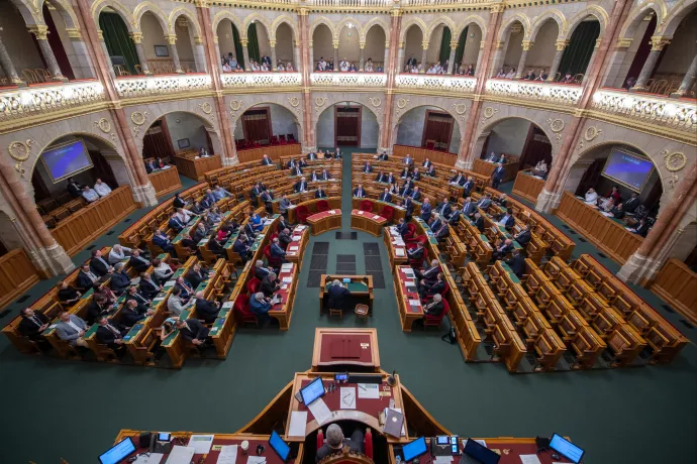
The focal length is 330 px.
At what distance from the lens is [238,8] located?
1664 centimetres

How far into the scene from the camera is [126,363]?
8.10 meters

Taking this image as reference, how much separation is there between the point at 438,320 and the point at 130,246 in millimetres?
10689

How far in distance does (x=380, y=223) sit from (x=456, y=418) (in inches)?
307

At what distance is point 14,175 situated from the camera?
9.70 meters

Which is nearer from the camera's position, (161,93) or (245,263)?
(245,263)

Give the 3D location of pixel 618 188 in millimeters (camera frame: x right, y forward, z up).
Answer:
(12454, 15031, 2025)

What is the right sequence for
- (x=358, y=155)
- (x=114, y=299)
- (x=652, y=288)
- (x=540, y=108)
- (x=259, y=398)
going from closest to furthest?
(x=259, y=398), (x=114, y=299), (x=652, y=288), (x=540, y=108), (x=358, y=155)

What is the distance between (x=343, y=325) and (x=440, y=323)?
2.79m

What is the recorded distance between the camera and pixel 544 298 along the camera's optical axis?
9586 mm

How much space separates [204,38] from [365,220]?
1227 cm

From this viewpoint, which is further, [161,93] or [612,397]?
[161,93]

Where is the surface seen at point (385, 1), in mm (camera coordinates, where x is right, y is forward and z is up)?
(2005, 17734, 12551)

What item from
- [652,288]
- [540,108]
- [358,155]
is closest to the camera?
[652,288]

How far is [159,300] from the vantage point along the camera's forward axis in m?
8.90

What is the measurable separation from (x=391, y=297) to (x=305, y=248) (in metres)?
4.17

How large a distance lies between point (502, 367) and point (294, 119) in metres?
17.8

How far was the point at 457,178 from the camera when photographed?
1673 cm

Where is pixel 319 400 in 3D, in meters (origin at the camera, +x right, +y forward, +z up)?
(-0.55, 6.24, -3.24)

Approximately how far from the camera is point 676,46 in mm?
12656

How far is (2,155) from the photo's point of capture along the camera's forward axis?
9398 millimetres

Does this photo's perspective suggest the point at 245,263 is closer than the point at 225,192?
Yes

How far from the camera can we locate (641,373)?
26.3 ft
